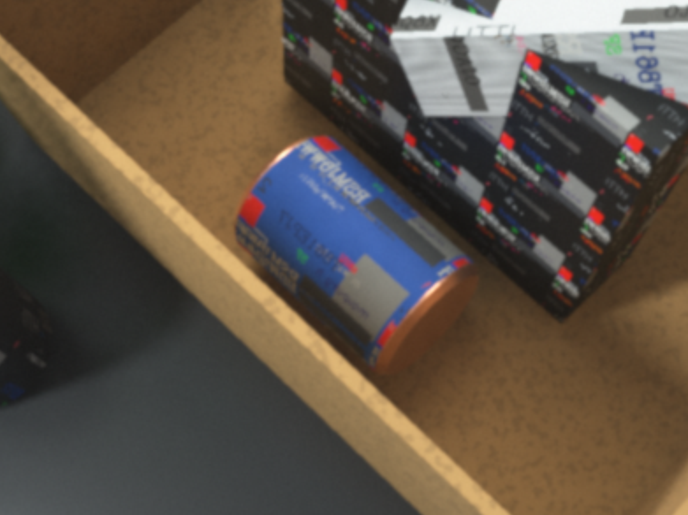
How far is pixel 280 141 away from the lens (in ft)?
1.85

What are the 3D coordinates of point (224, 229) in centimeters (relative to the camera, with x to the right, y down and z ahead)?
(-6.6, -1.5, 54.4)

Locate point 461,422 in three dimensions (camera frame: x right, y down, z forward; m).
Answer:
(0.062, 0.087, 0.490)

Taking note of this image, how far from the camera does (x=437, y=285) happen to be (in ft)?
1.45

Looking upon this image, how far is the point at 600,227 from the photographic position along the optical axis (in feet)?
1.37

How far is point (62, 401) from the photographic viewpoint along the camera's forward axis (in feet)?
1.70

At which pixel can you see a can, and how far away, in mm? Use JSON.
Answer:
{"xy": [354, 253], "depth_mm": 453}

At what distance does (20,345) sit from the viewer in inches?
19.24

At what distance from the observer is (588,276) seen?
1.476 feet

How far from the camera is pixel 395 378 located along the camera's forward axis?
503 mm

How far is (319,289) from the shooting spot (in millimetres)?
463
